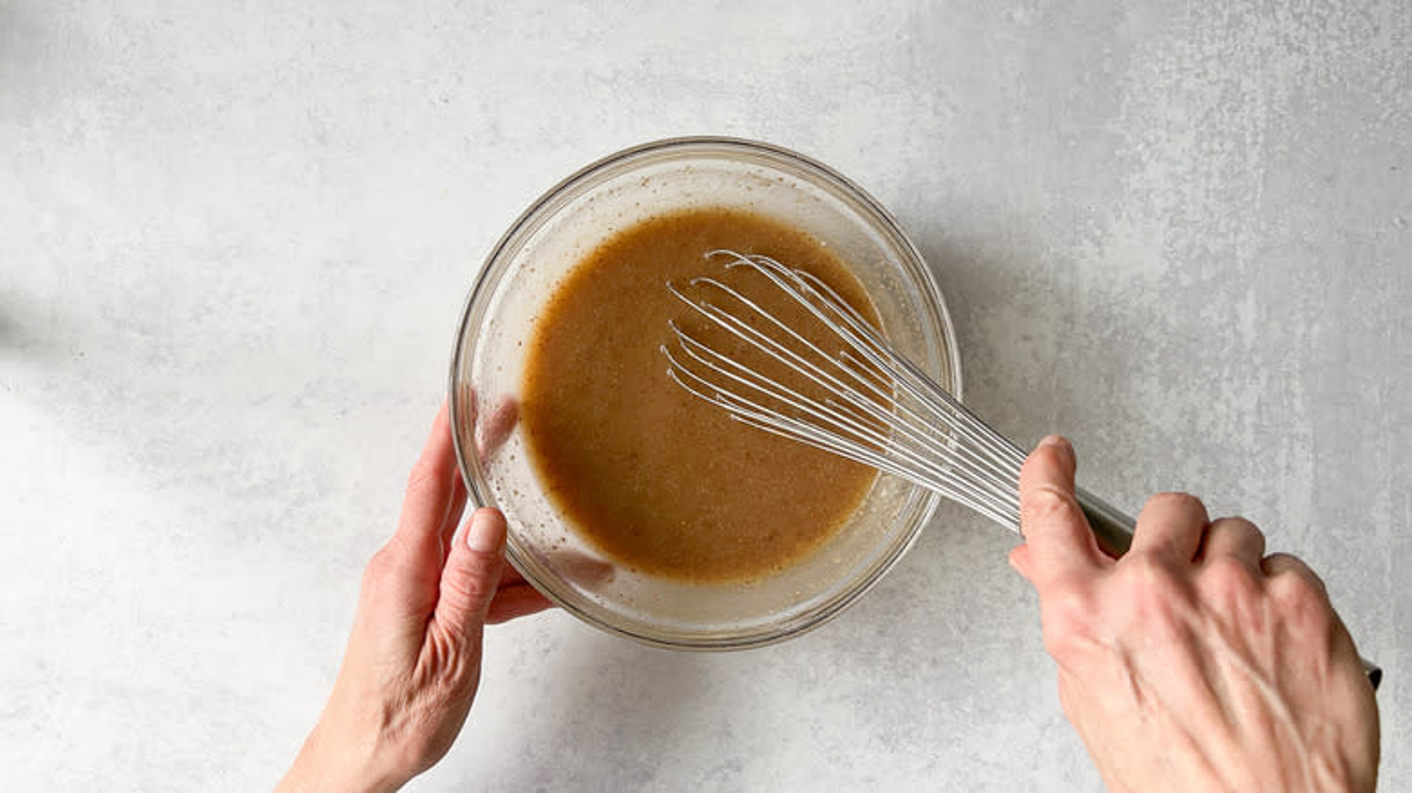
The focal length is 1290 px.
Q1. What's the physical length of the whisk handle at (1123, 538)? No need to be exact. Use a full sentence.
A1. The estimate for the length of the whisk handle at (1123, 538) is 11 centimeters.

Q2. What's the physical length of the whisk at (858, 397)? No need to be exact. Use a full sentence.
A2. The estimate for the length of the whisk at (858, 397) is 30 centimeters.

Q3. Which object has the greater depth, the whisk handle at (1123, 538) or the glass bowl at (534, 286)? Use a full sentence.
A3. Out of the whisk handle at (1123, 538) and the glass bowl at (534, 286), the one further from the camera is the glass bowl.

Q4. What's the actual width across the glass bowl at (534, 286)? No need to be exact. Use a full sentence.
A4. The glass bowl at (534, 286) is approximately 20 centimeters in width.

Q5. Not the pixel distance, the real one: how far is the bowl rim at (491, 281) from the whisk handle at (1123, 538)? No need to be exact. Use a full sentence.
A5. Going straight from the bowl rim at (491, 281) to the whisk handle at (1123, 538) covers 24 centimeters.

Q6. How broad is the bowl rim? No need to be exact. Use a full sentence.
A6. The bowl rim measures 19 centimeters across.

Q7. What's the camera's distance to the bowl rim? No need to be exact. Use a full sentence.
A7. Measured from the camera, the bowl rim is 48 centimeters away.

